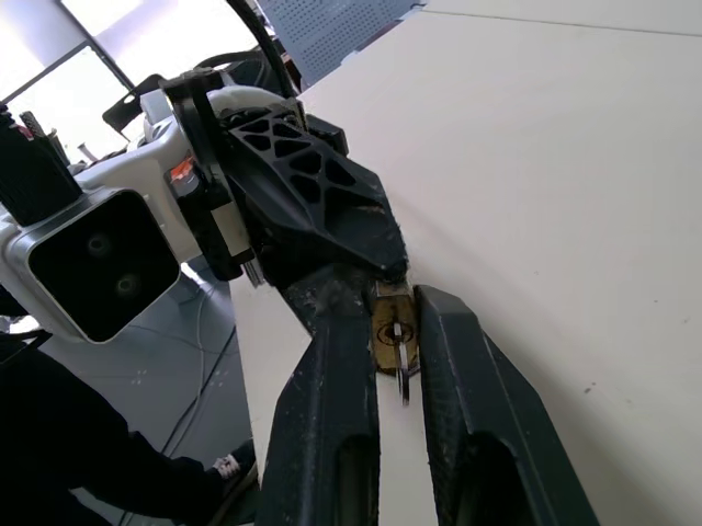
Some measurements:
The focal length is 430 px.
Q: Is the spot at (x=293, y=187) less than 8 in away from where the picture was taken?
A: Yep
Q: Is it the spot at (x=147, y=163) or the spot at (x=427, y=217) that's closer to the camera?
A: spot at (x=147, y=163)
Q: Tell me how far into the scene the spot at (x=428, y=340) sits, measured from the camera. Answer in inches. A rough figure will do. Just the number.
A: 3
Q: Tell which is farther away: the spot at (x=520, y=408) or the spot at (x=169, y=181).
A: spot at (x=169, y=181)
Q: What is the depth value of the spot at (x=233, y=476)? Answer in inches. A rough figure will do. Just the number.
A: 41
